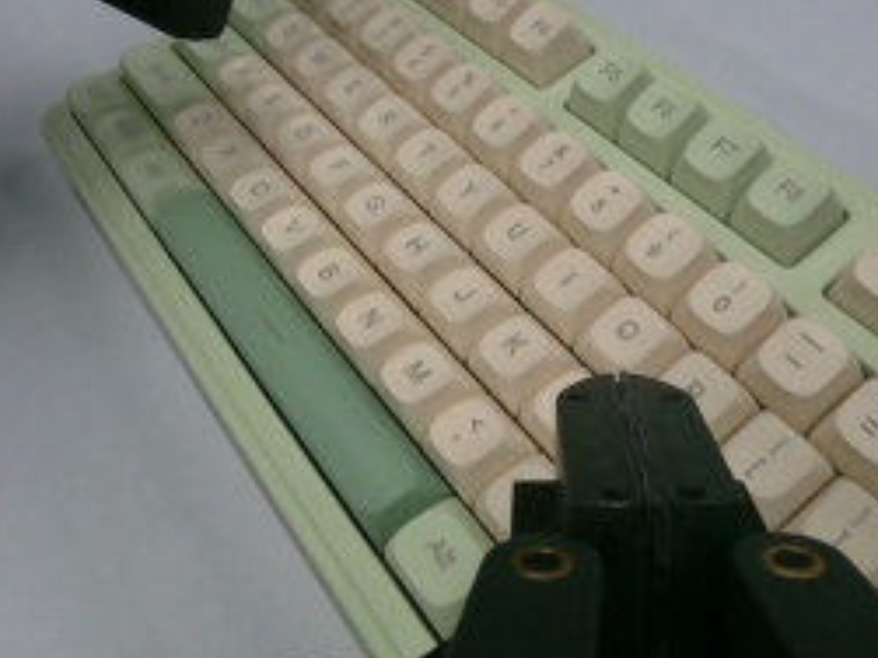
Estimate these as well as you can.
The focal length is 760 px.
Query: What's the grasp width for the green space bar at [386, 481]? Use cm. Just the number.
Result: 1.7
